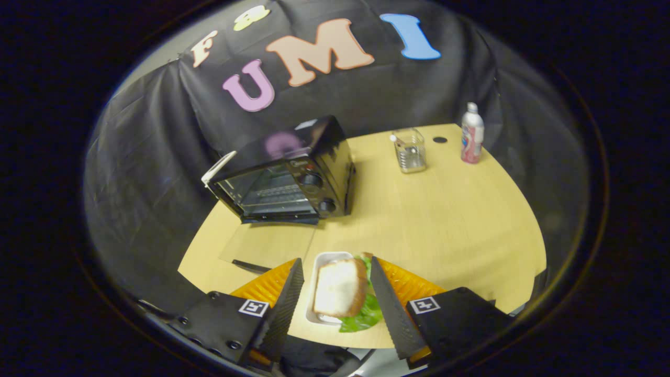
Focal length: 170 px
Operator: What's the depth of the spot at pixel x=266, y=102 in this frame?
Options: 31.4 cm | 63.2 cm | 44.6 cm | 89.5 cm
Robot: 63.2 cm
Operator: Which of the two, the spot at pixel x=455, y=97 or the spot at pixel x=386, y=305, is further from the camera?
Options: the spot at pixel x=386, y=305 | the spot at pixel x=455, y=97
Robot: the spot at pixel x=455, y=97
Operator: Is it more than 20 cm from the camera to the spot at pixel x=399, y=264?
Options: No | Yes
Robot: Yes
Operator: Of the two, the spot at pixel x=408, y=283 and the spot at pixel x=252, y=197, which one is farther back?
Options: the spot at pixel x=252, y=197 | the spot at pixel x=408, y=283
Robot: the spot at pixel x=252, y=197
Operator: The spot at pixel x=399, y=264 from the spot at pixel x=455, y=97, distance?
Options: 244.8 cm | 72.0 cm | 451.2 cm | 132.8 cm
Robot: 72.0 cm
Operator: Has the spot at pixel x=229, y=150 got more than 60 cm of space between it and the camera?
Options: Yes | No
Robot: Yes
